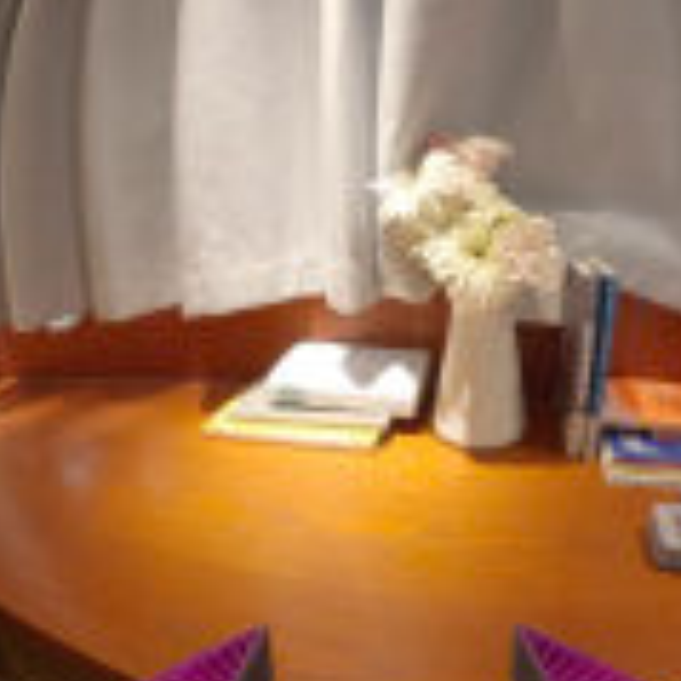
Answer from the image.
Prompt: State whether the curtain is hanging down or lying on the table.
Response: Hanging down

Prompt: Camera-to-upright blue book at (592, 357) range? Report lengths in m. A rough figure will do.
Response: 0.53m

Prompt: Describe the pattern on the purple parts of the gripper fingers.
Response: They have a pattern of dark parallel stripes or ridges.

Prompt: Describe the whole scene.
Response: A wooden surface with a curved edge stands in front of a pale curtain. On it are a white vase of mostly white flowers, some books or notepads lying flat, and a few upright books. Two purple gripper fingers show at the bottom edge.

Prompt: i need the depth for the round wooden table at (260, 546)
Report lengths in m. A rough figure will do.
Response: 0.48m

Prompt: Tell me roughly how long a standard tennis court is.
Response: A standard tennis court is about 23.8 metres (78 feet) long.

